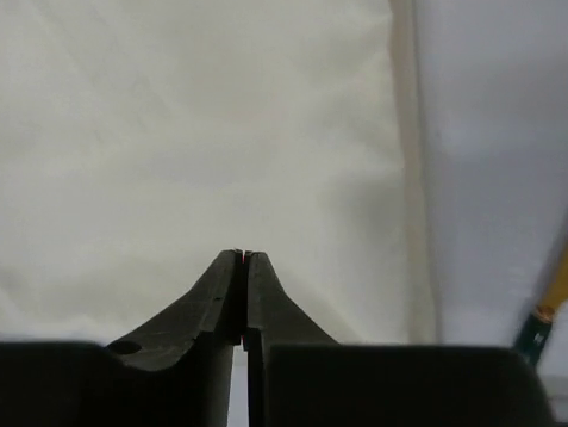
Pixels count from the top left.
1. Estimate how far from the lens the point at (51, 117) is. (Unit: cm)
That's 24.4cm.
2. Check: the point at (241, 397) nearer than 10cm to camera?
No
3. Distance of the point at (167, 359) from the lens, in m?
It's 0.067m away.
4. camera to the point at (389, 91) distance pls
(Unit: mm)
Its depth is about 193mm.
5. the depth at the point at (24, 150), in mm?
That's 258mm.
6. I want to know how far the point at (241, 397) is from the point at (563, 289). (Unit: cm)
About 18.2cm, straight-line.
